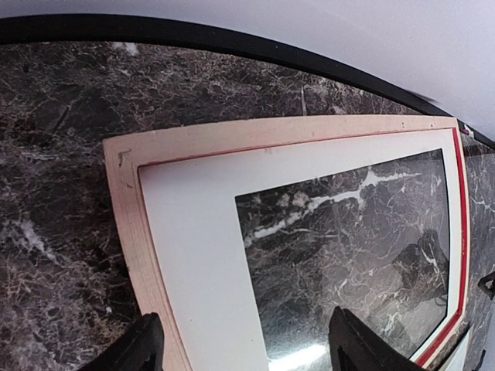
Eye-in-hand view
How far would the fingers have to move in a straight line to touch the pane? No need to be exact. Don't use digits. One hundred forty-four millimetres.
